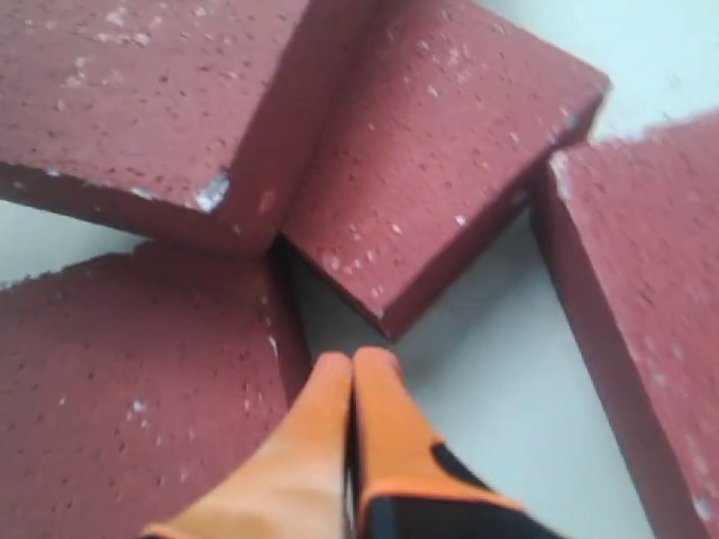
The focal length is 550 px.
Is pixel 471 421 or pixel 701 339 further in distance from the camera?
pixel 471 421

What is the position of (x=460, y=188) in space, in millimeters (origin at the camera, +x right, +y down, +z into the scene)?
(34, -19, 186)

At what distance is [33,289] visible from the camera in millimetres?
202

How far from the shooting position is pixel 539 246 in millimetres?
225

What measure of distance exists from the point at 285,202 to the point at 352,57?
6.4cm

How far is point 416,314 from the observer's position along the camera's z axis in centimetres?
21.3

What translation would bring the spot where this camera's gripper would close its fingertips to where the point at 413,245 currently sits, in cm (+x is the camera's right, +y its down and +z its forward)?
(1.9, -3.2, 6.1)

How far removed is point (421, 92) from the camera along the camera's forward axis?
20.4 centimetres

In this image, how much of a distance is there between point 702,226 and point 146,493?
0.611 ft

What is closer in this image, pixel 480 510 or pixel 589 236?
pixel 480 510

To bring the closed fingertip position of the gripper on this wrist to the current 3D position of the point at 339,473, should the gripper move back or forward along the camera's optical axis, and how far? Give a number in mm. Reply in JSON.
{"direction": "back", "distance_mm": 48}

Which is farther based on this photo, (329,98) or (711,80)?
(711,80)

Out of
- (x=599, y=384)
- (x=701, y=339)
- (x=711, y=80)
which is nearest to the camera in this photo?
(x=701, y=339)

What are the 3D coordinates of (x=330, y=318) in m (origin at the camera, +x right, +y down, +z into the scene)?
(-0.011, 0.031, 0.233)

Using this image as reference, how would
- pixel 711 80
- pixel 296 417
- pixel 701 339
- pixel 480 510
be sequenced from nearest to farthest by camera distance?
pixel 480 510 → pixel 296 417 → pixel 701 339 → pixel 711 80

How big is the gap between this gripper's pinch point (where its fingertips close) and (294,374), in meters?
0.077

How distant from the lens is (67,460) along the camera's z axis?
17.6 centimetres

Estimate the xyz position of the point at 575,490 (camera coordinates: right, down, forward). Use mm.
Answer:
(76, 85, 194)

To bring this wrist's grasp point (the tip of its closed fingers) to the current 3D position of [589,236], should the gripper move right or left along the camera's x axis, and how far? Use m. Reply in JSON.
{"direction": "right", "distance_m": 0.073}

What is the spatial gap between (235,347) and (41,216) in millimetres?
164

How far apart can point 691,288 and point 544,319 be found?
61 millimetres

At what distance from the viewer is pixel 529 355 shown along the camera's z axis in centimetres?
21.3

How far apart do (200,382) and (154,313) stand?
0.101 ft

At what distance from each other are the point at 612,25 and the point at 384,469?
0.852ft

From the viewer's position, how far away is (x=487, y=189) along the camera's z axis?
185 millimetres

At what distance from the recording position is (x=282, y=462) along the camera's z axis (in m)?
0.075

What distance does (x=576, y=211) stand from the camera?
0.178 m
